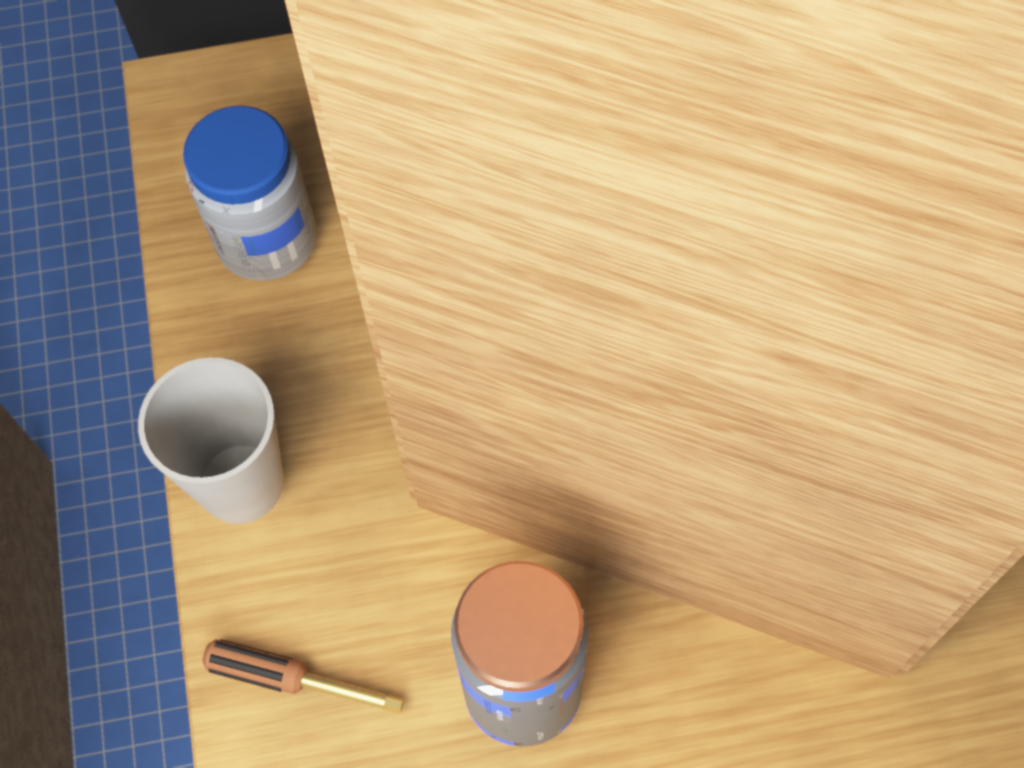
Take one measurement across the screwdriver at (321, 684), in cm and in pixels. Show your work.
True size ≈ 11.6 cm
Edge pixels: (204, 652), (402, 706)
Size in pixels = √((402 - 204)² + (706 - 652)²) = 205 px
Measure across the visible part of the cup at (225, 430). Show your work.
True size ≈ 7.1 cm
Edge pixels: (179, 485), (264, 386)
Size in pixels = √((264 - 179)² + (485 - 386)²) = 130 px
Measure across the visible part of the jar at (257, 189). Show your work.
True size ≈ 6.3 cm
Edge pixels: (200, 213), (300, 172)
Size in pixels = √((300 - 200)² + (213 - 172)²) = 108 px
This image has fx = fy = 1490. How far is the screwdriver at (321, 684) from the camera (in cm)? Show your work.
Distance = focal length × true size / size in pixels = 1490 × 11.6 / 205 = 84.3 cm
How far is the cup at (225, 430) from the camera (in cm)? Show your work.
Distance = focal length × true size / size in pixels = 1490 × 7.1 / 130 = 81.4 cm
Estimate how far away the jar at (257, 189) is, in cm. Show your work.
Distance = focal length × true size / size in pixels = 1490 × 6.3 / 108 = 86.9 cm
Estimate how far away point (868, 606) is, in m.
0.75
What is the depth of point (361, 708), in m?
0.84
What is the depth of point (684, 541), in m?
0.76
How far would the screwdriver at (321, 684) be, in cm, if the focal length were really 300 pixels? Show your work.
Distance = focal length × true size / size in pixels = 300 × 11.6 / 205 = 17.0 cm
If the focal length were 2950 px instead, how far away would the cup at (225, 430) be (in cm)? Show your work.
Distance = focal length × true size / size in pixels = 2950 × 7.1 / 130 = 161.1 cm
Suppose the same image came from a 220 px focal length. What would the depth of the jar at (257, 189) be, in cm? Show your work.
Distance = focal length × true size / size in pixels = 220 × 6.3 / 108 = 12.8 cm
